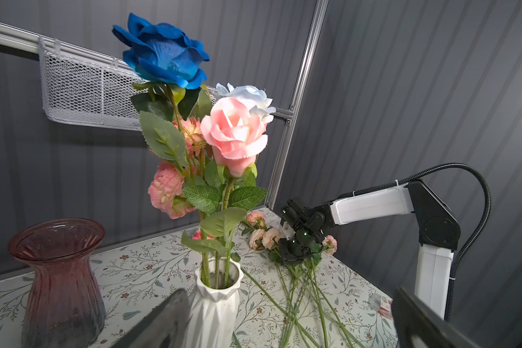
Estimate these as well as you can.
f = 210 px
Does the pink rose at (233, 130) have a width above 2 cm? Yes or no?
yes
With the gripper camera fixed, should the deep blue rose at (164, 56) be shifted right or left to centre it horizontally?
right
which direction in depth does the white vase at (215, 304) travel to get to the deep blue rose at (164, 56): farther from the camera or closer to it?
closer
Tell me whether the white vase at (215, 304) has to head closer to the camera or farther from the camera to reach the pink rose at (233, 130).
closer
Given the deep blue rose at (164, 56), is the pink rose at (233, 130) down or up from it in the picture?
down
